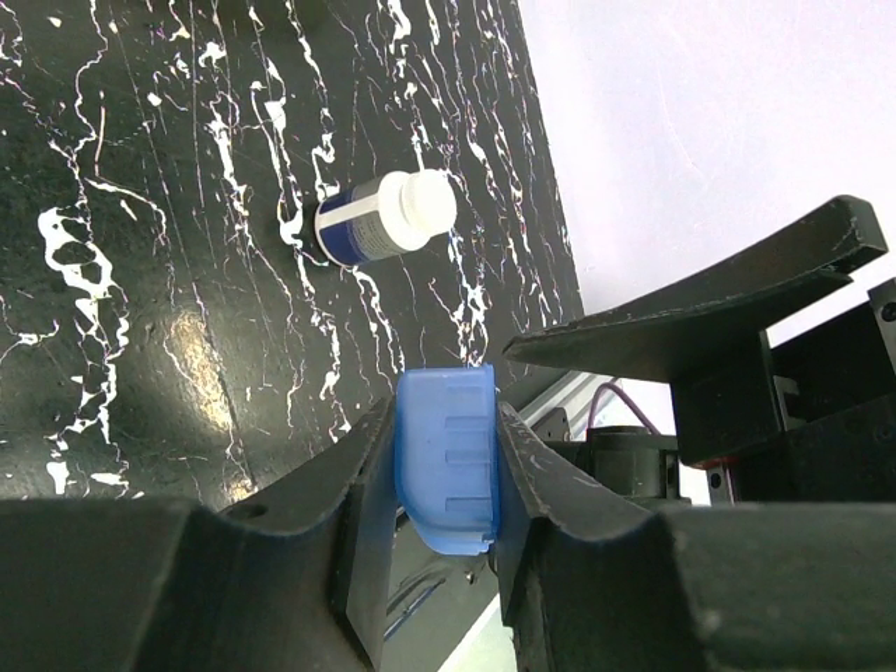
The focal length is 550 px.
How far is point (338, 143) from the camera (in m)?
0.390
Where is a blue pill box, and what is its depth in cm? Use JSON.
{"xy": [448, 476], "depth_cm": 11.7}
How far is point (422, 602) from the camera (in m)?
0.405
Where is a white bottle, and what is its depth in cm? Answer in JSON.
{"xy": [385, 220], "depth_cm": 32.8}
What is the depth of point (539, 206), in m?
0.646
